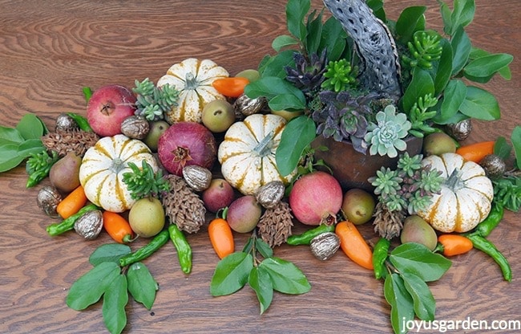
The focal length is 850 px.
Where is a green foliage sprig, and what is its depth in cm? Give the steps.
Location: (257, 274)
Endpoints: (215, 270), (307, 279)
Size in the image = √((307 − 215)² + (279 − 270)²) = 92 px
Real size ≈ 10.3 cm
Depth = focal length × real size / size in the image = 850 × 10.3 / 92 = 95.2 cm
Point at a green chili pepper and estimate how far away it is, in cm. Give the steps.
Location: (69, 221)
Endpoints: (48, 234), (96, 205)
Size in the image = √((96 − 48)² + (234 − 205)²) = 56 px
Real size ≈ 6.5 cm
Depth = focal length × real size / size in the image = 850 × 6.5 / 56 = 98.7 cm
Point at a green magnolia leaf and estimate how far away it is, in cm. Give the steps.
Location: (272, 88)
Endpoints: (245, 87), (301, 91)
Size in the image = √((301 − 245)² + (91 − 87)²) = 56 px
Real size ≈ 6.3 cm
Depth = focal length × real size / size in the image = 850 × 6.3 / 56 = 95.6 cm
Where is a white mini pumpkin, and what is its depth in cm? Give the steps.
Location: (458, 194)
Endpoints: (457, 231), (459, 155)
Size in the image = √((459 − 457)² + (231 − 155)²) = 76 px
Real size ≈ 8.6 cm
Depth = focal length × real size / size in the image = 850 × 8.6 / 76 = 96.2 cm
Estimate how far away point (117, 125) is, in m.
1.03
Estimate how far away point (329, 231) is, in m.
0.97
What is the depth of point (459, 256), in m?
0.96
